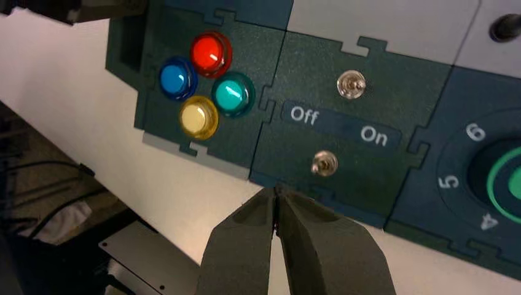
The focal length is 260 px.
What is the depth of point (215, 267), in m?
0.069
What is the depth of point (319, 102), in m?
0.172
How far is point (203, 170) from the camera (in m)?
0.314
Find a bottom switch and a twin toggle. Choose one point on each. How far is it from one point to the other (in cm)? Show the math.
Bottom switch: pixel (324, 163), depth ≈ 17.8 cm
Twin toggle: pixel (351, 83), depth ≈ 16.4 cm
Offset in the image plane ≈ 5.3 cm
Depth offset = 17.8 − 16.4 = 1.4 cm
Straight-line distance = √(offset in the image plane² + depth offset²) = √(5.3² + 1.4²) = 5.5 cm
